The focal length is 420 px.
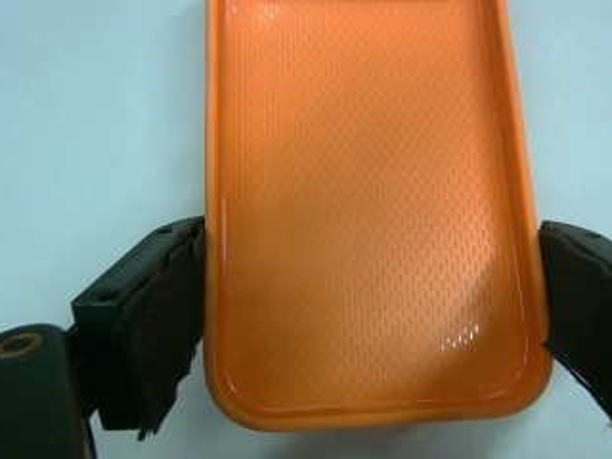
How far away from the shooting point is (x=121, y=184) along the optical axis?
0.15 meters

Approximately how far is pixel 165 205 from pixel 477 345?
10.6cm

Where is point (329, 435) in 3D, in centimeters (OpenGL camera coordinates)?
(0.7, -5.7, -11.5)

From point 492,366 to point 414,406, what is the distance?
0.061 ft

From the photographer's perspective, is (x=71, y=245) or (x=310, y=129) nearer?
(x=310, y=129)

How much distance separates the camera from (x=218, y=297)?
0.292 feet

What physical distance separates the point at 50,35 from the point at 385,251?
0.17 m

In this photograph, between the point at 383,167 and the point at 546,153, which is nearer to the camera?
the point at 383,167

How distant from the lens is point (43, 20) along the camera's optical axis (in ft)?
0.57

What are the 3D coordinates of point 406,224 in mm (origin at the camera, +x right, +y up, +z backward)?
(22, 1, -91)

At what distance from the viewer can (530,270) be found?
8.3 centimetres

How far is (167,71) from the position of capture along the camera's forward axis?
0.520 ft

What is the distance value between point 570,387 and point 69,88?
196 mm

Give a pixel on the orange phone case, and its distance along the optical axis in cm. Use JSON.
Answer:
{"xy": [371, 205], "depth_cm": 9.3}

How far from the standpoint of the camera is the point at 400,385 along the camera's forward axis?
0.08m

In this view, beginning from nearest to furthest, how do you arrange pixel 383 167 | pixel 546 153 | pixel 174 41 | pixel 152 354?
1. pixel 152 354
2. pixel 383 167
3. pixel 546 153
4. pixel 174 41

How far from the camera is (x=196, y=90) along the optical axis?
0.15 metres

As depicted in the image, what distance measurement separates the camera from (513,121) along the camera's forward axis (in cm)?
8.9
